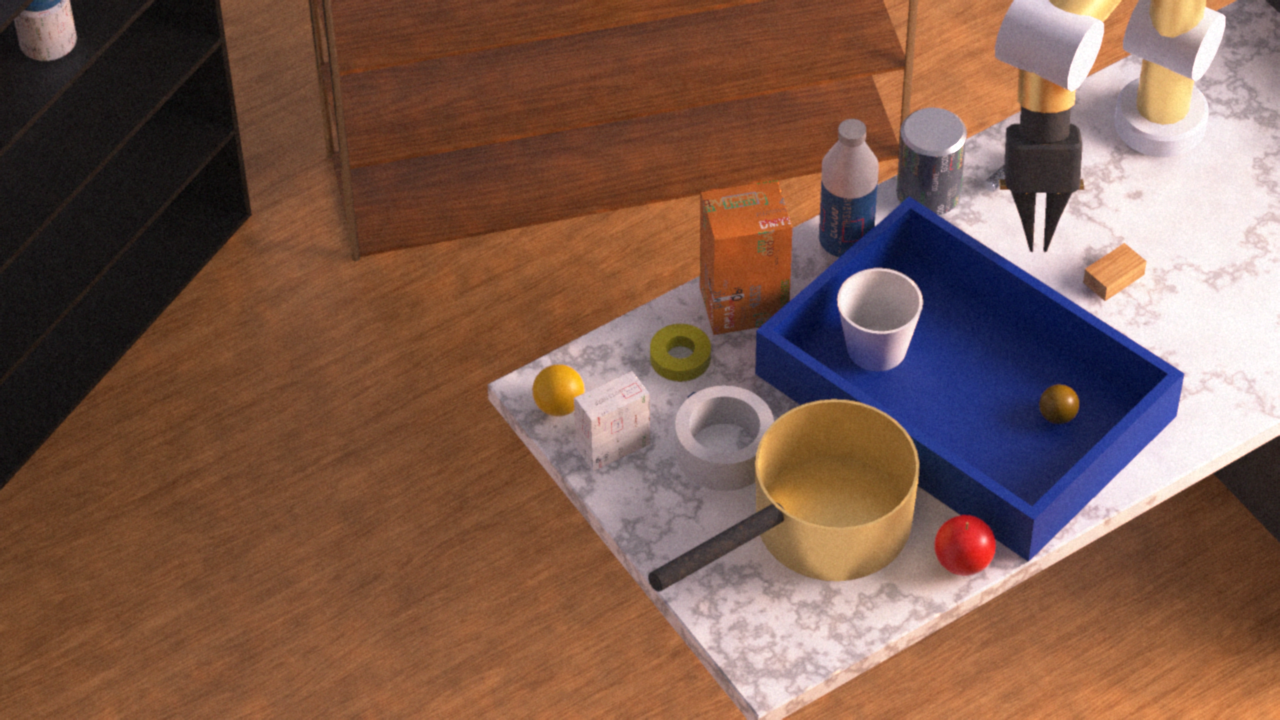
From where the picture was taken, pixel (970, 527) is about 3.6m away.
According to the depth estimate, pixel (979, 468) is 3.7m from the camera.
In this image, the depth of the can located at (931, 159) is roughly 3.8m.
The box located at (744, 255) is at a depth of 3.7m.
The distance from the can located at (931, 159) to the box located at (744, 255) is 0.3m.
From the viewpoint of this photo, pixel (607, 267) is 5.0m away.
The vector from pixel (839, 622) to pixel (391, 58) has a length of 1.5m.
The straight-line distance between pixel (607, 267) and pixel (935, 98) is 0.6m.
